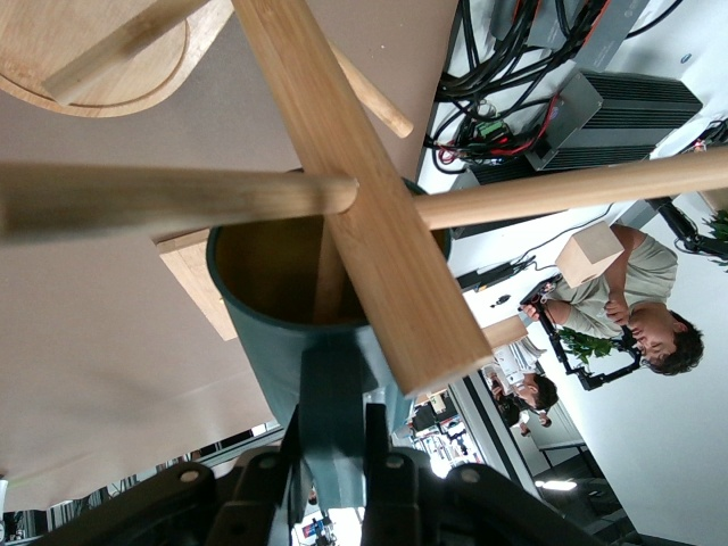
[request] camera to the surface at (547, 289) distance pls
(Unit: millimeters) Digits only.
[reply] 1535
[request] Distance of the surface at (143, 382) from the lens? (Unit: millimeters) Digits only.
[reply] 837
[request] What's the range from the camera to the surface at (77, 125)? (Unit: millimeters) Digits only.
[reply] 329
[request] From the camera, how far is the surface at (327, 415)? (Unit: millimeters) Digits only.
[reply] 120
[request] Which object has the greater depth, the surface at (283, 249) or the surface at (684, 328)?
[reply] surface at (684, 328)
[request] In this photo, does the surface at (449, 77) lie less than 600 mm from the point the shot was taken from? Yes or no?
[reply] yes
